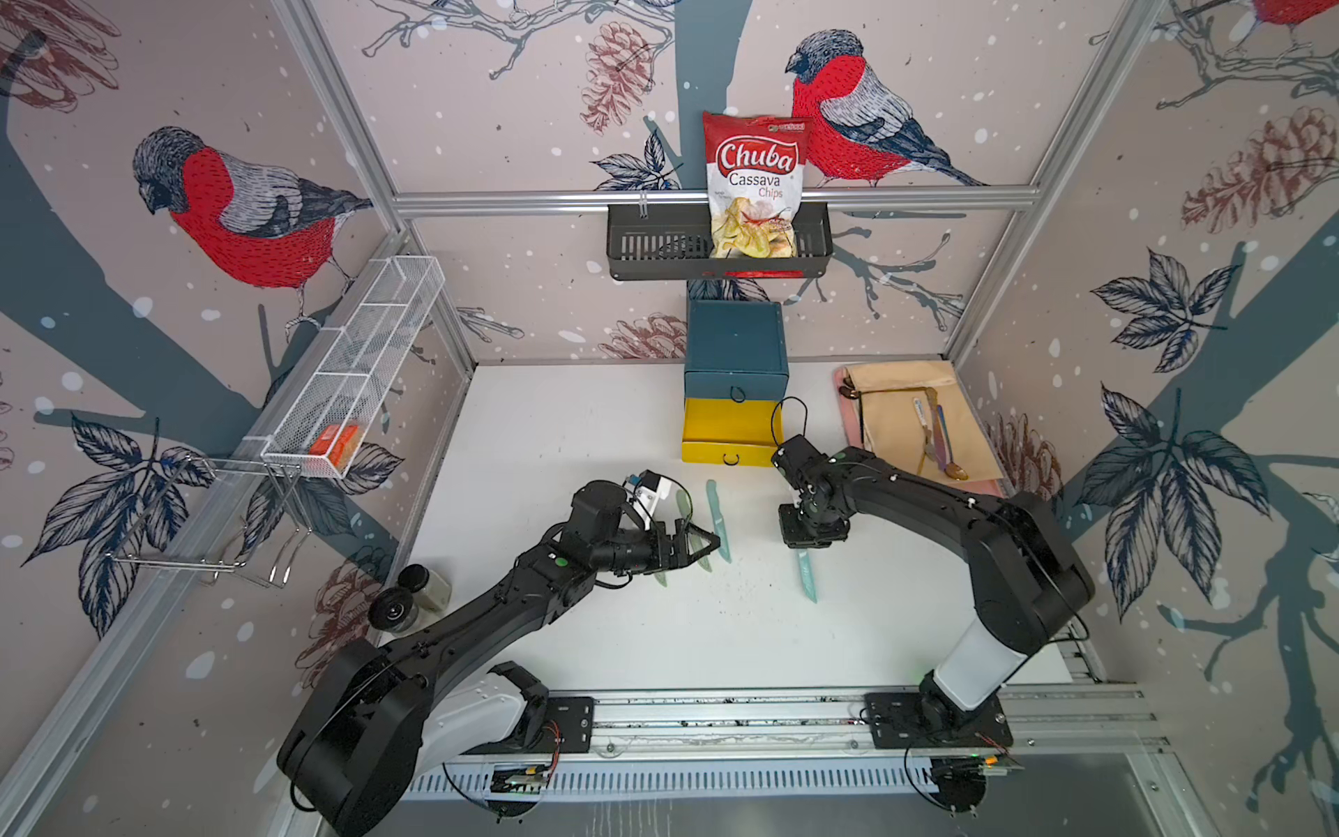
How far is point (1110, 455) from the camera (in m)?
0.818
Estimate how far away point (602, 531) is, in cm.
65.4
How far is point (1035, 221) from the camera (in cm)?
97.1
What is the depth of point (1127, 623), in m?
0.796
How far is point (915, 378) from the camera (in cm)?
117.4
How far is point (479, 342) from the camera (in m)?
1.230
